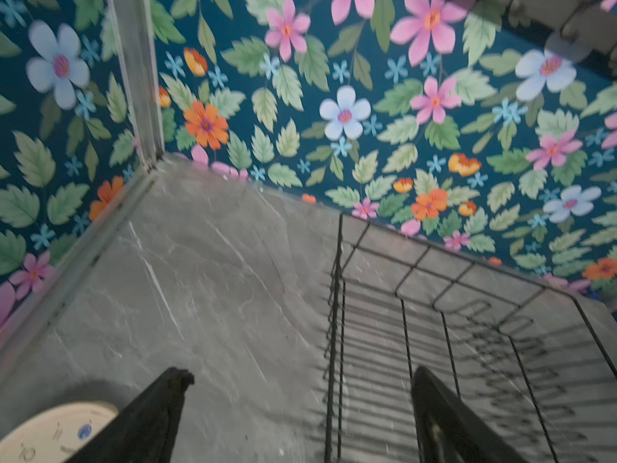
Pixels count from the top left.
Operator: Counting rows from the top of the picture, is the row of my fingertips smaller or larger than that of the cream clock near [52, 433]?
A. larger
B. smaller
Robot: B. smaller
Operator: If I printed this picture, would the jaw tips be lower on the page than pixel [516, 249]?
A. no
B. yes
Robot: B. yes
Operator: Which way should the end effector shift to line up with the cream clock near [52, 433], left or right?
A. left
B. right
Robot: A. left
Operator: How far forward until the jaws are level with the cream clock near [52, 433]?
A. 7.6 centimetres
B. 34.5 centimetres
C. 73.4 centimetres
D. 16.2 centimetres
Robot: A. 7.6 centimetres
